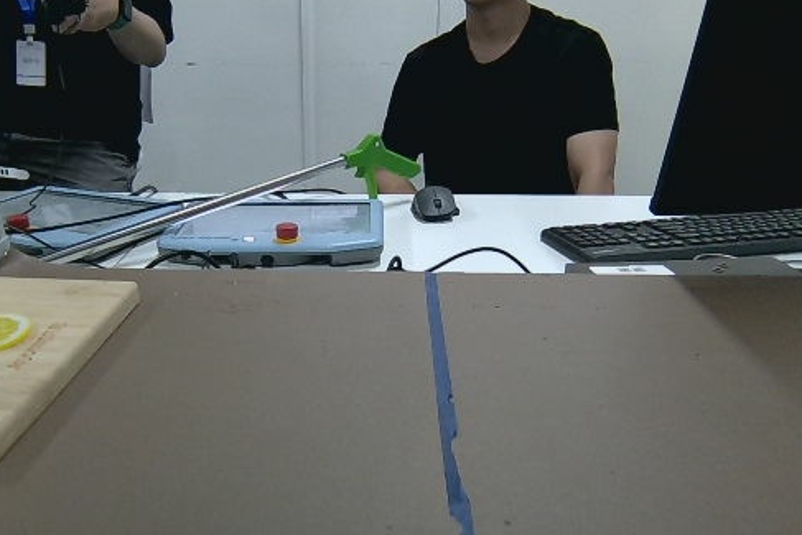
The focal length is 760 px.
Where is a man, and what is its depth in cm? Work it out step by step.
Pixel: (504, 102)
Edges: (401, 68), (611, 68)
Span in the image = 611 - 401 = 210 px
Actual span ≈ 44.5 cm
Distance = focal length × actual span / span in the image = 760 × 44.5 / 210 = 161.0 cm
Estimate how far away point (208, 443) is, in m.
0.417
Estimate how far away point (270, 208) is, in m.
1.126
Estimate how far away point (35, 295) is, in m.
0.565
